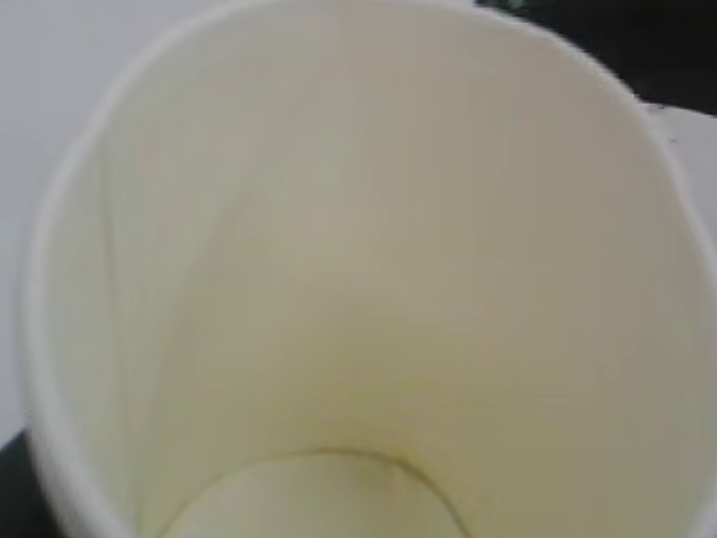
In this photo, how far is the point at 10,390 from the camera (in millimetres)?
360

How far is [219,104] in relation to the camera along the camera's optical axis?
10.8 centimetres

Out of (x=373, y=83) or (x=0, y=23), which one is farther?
(x=0, y=23)

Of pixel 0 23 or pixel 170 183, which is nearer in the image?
pixel 170 183

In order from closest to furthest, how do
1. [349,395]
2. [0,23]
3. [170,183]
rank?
[170,183]
[349,395]
[0,23]

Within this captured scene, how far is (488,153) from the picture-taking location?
0.117 m

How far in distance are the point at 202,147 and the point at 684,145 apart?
1.681 feet

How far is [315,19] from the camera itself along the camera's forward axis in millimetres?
109

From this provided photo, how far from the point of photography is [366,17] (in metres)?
0.110

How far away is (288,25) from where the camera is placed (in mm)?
107

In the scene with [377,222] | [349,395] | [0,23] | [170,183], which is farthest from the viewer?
[0,23]

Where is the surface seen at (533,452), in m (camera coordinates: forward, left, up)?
(0.117, -0.021, -0.022)

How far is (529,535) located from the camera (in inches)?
4.86

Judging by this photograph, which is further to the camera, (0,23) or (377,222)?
(0,23)

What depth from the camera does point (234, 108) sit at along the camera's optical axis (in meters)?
0.110

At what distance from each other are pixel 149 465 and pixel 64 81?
1.403 feet

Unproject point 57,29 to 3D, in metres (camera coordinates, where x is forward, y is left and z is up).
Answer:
(0.557, 0.186, 0.148)

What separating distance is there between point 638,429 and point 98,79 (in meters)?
0.478

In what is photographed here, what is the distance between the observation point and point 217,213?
0.390 feet

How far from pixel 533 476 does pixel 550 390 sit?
0.45 inches

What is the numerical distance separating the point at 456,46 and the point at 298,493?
88mm

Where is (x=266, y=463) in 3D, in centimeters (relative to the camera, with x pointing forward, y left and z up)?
(16.7, 1.6, -3.4)

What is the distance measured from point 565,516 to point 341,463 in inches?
2.69
